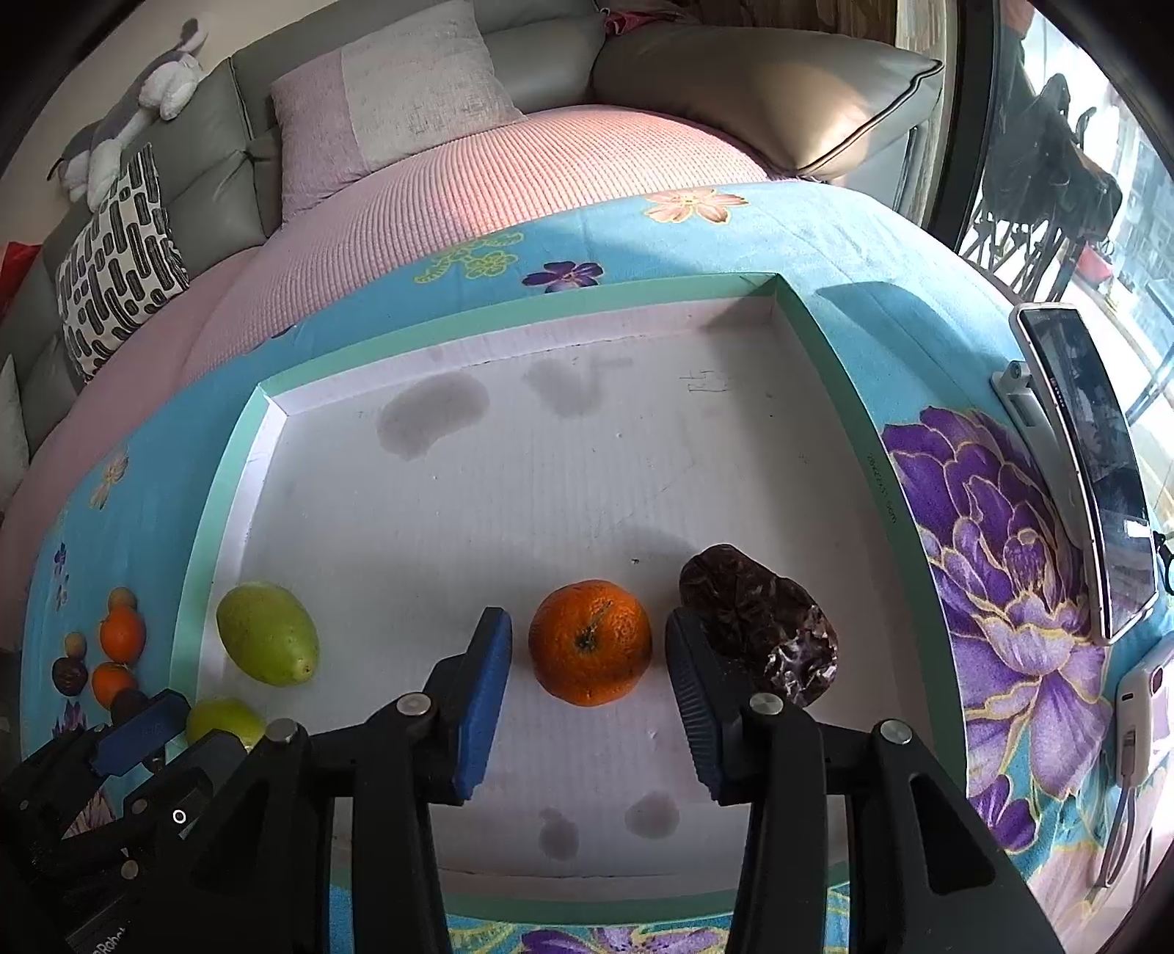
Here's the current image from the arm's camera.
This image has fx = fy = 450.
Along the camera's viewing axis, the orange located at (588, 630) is 4.6 inches out.
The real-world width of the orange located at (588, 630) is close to 1.3 inches.
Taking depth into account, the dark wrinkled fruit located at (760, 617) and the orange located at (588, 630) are 1.8 inches apart.
